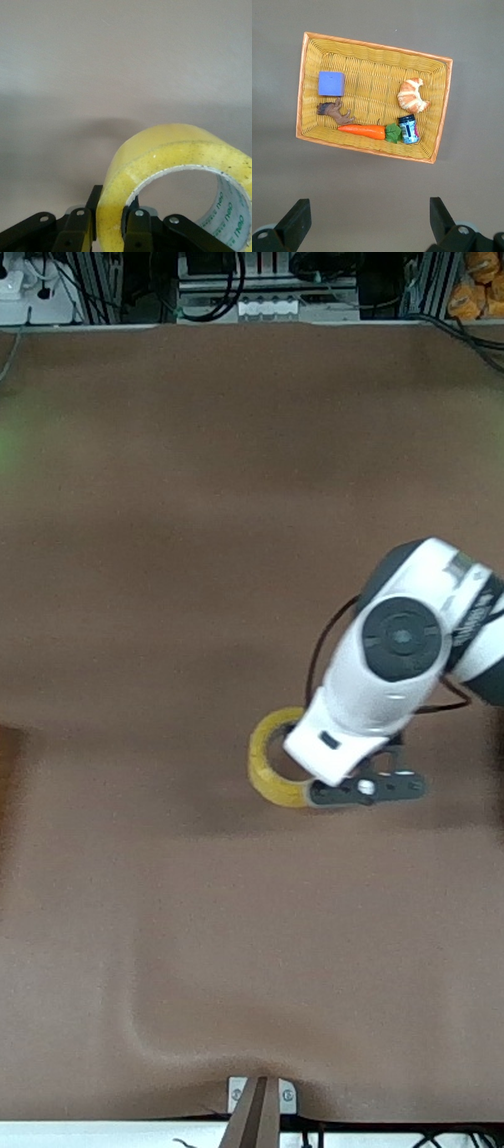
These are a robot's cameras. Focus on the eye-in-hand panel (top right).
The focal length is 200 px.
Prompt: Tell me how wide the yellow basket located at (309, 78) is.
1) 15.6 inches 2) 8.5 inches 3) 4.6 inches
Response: 1

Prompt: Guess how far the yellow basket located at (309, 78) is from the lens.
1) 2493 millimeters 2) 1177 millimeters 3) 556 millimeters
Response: 3

